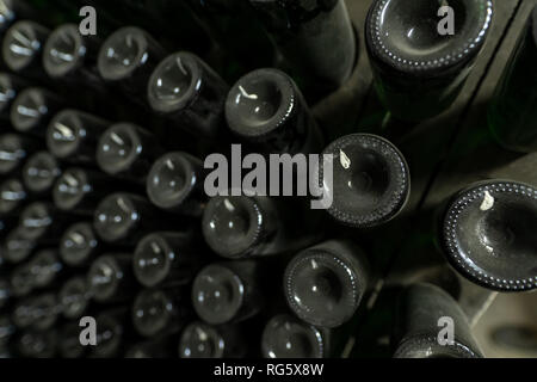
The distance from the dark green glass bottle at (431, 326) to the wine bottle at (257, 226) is 225 mm.
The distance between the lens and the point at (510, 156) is 757 mm.
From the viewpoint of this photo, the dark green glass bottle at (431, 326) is 683 mm away.
